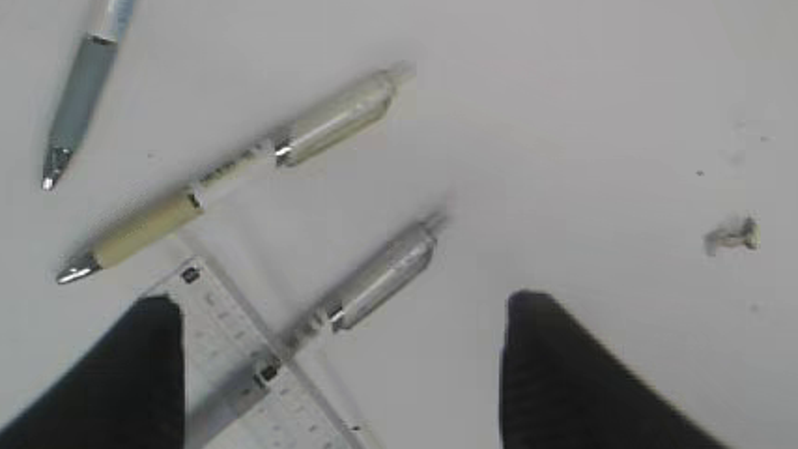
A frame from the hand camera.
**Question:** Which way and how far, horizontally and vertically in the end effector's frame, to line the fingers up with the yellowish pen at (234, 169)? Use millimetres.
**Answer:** The sideways and vertical offset from the gripper's axis to the yellowish pen at (234, 169) is 37 millimetres to the left and 62 millimetres down.

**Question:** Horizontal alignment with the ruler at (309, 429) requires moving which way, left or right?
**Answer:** Left for the ruler at (309, 429).

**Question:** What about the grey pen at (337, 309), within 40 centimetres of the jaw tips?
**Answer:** Yes

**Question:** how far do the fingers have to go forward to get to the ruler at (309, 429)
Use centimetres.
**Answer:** 18.5 centimetres ahead.

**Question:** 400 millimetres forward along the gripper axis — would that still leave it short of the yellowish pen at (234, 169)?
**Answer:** No

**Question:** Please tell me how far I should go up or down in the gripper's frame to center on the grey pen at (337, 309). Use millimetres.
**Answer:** The TCP, moving up or down in the gripper's own frame to center on the grey pen at (337, 309), needs to go 116 millimetres down.

